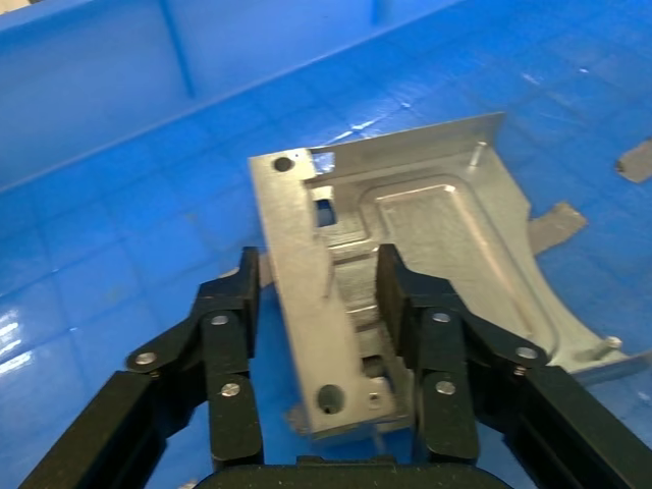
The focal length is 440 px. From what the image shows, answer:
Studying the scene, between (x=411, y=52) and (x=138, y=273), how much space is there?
275 millimetres

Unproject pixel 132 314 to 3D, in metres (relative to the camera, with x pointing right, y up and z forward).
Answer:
(-0.106, -0.038, 0.234)

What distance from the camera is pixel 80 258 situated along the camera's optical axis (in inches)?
10.12

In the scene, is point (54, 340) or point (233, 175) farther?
point (233, 175)

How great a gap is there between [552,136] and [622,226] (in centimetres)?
7.8

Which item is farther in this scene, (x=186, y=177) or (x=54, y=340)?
(x=186, y=177)

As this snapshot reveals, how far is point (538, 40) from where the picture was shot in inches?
14.80

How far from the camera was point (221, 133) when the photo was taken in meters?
0.318

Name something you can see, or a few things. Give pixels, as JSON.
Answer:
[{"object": "sheet-metal plate", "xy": [446, 239]}]

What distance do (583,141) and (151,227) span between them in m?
0.288

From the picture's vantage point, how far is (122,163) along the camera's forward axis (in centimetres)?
30.4

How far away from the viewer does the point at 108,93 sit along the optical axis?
0.935 ft

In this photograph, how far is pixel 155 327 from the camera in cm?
23.0

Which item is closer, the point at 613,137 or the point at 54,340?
the point at 54,340

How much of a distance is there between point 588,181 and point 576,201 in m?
0.020

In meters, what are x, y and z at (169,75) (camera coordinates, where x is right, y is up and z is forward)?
(-0.109, 0.117, 0.300)

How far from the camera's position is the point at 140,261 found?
25.5 centimetres

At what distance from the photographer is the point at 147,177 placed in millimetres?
295
